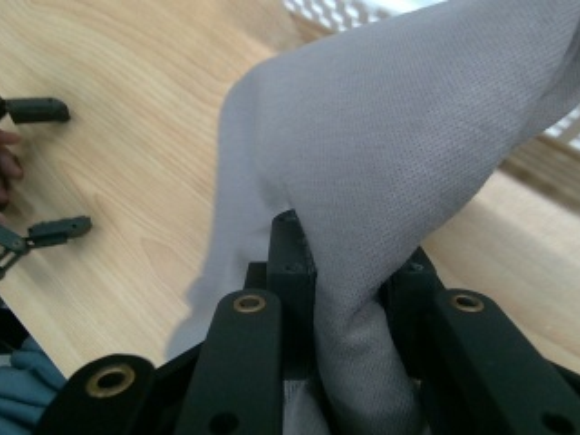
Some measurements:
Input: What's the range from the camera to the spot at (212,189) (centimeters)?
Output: 27.3 centimetres.
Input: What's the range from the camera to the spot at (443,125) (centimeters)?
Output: 6.7 centimetres.
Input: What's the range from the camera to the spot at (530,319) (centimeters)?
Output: 20.0 centimetres.
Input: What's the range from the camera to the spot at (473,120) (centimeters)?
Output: 6.6 centimetres.
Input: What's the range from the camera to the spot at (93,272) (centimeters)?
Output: 30.5 centimetres.
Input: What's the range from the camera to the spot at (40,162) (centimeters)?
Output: 33.7 centimetres.
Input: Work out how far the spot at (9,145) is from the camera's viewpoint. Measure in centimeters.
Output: 32.5 centimetres.
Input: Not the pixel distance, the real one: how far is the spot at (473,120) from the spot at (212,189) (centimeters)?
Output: 22.4 centimetres.
